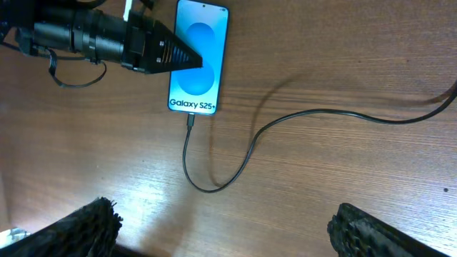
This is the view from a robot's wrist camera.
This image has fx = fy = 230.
forward gap from fingertips along the gripper's pointing direction to the phone (metres) = 0.30
gripper lateral delta to the phone (metres) = 0.04 to the left
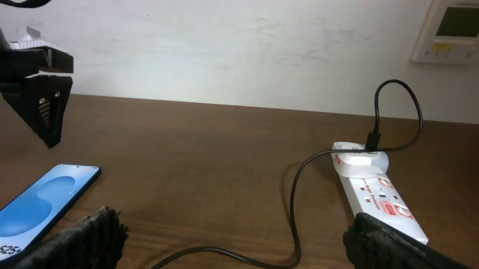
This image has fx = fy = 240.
forward gap from fingertips along the gripper's pointing direction to the phone (metres) = 0.15
gripper lateral delta to the phone (metres) = 0.25 to the left
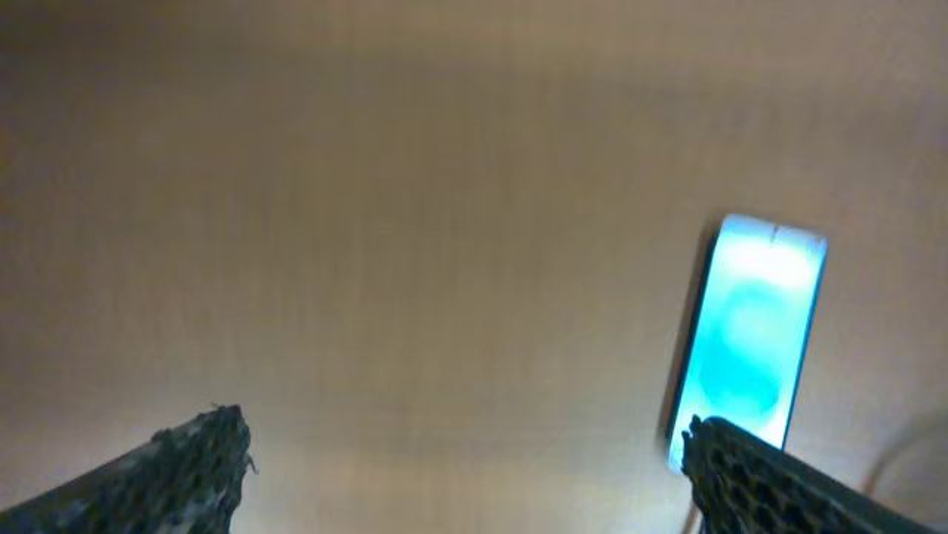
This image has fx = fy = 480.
forward gap from fingertips along the gripper's pointing direction to the phone (metres) = 0.20
gripper lateral delta to the phone (metres) = 0.18 to the right
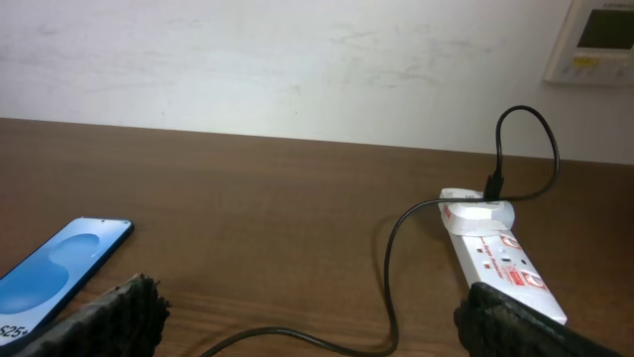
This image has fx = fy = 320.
forward gap from fingertips along the gripper's pointing direction to the phone (metres) = 0.15
gripper lateral delta to the phone (metres) = 0.25 to the left
